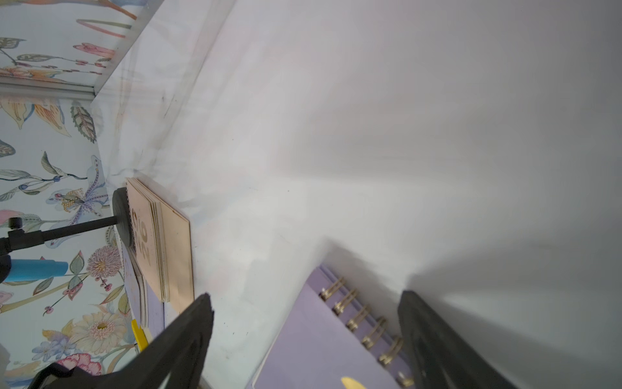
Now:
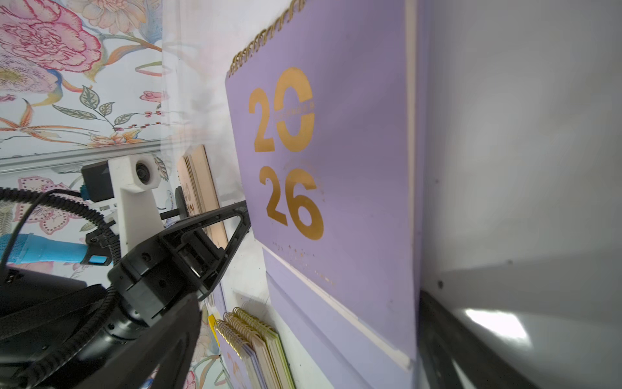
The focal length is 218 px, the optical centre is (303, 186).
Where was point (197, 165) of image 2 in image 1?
[169, 224]
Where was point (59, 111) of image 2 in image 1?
out of view
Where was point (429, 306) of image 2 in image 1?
on the gripper
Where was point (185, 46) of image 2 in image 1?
[197, 109]
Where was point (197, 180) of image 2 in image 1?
[163, 234]
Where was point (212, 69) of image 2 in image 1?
[248, 208]
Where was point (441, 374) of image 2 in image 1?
on the gripper
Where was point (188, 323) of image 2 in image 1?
on the gripper
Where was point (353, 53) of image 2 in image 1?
out of view
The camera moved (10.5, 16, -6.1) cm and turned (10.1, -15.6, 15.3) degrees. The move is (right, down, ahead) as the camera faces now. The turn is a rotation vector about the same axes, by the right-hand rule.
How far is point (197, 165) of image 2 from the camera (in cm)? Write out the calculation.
Match in image 1: (169, 224)
Lens distortion: small
With the camera's turn undone = (169, 224) rotated by (-10.1, 15.6, -15.3) degrees = (253, 284)
Disparity in y = 284 - 165 = 119 px
Pixels from centre = 284 - 186 = 98 px
Depth = (focal length · move down - pixels from centre · move ahead) / disparity = (218 · 16 - 98 · (-6.1)) / 119 = (3488 - (-597.8)) / 119 = 4085.8 / 119 = 34.3 cm
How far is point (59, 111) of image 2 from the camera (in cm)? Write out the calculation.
Match in image 1: out of view, so can't triangulate
Estimated depth ≈ 50.5 cm
